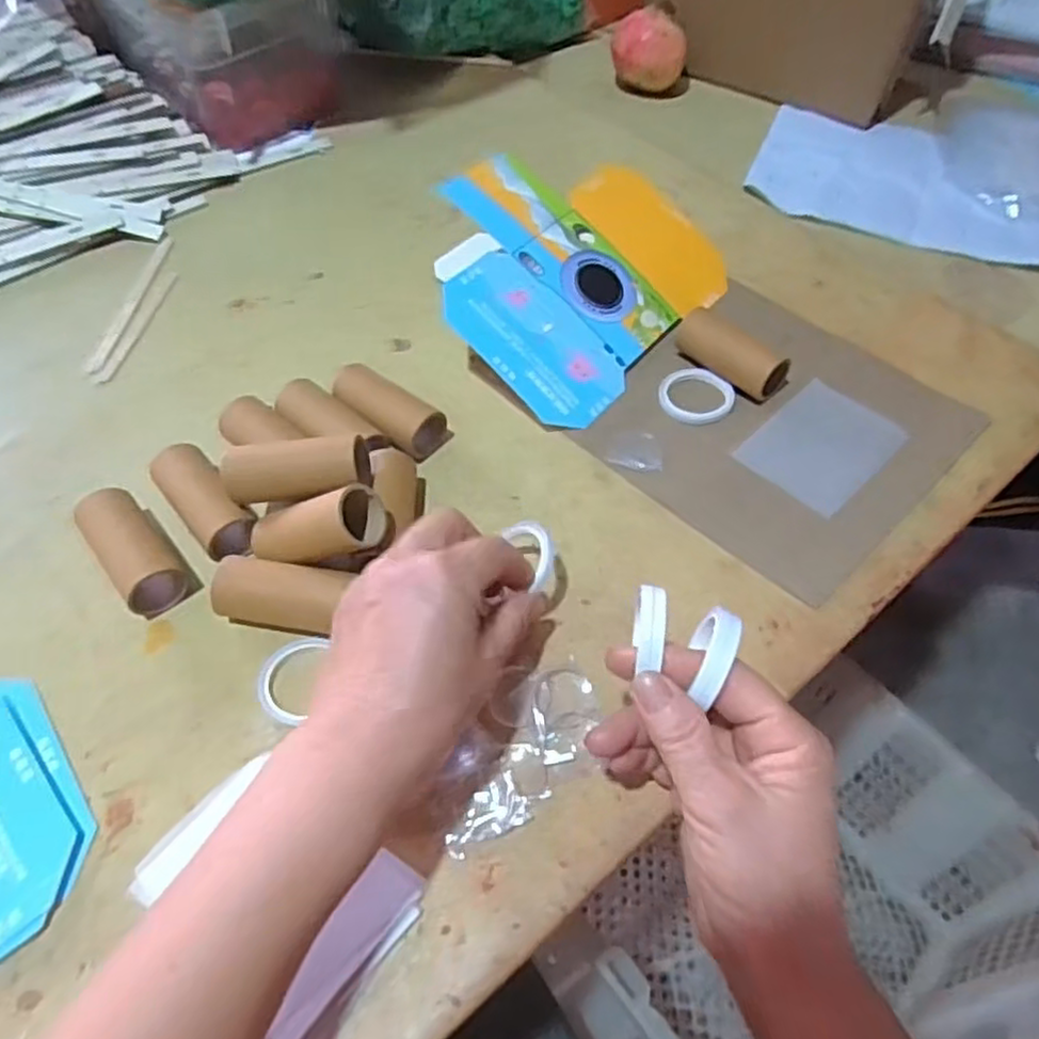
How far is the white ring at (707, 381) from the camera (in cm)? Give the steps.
Opposite edges: (658, 396), (736, 396)
Actual size ≈ 5.1 cm
Size in pixels = 736 − 658 = 78 px
Focal length ≈ 750 px
Distance = focal length × actual size / size in pixels = 750 × 5.1 / 78 = 49.0 cm
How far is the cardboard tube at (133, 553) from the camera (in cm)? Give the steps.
Opposite edges: (96, 490), (172, 608)
Actual size ≈ 7.6 cm
Size in pixels = √((172 − 96)² + (608 − 490)²) = 140 px
Distance = focal length × actual size / size in pixels = 750 × 7.6 / 140 = 40.7 cm
